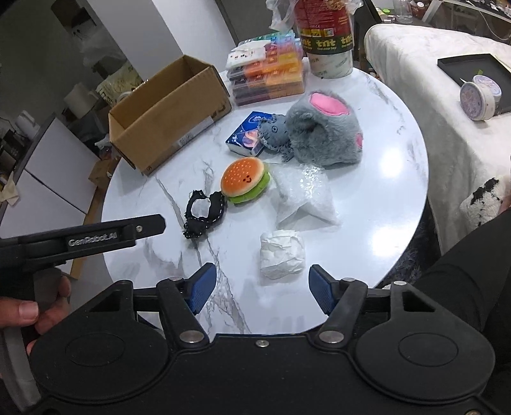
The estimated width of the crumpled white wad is 4.4 centimeters.
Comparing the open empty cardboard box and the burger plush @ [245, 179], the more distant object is the open empty cardboard box.
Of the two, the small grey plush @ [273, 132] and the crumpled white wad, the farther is the small grey plush.
